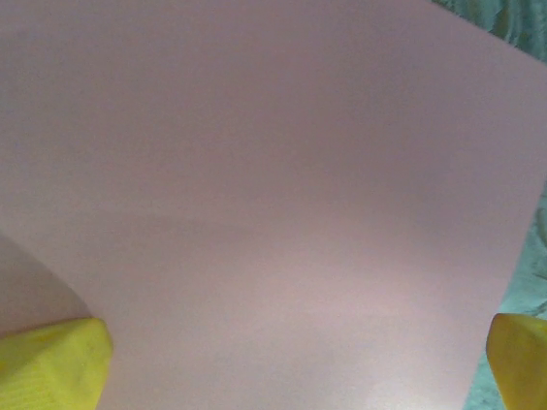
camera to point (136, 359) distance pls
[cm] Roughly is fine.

approximately 10 cm

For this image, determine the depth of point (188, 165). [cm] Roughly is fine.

approximately 9 cm

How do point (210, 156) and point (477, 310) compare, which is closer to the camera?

point (210, 156)

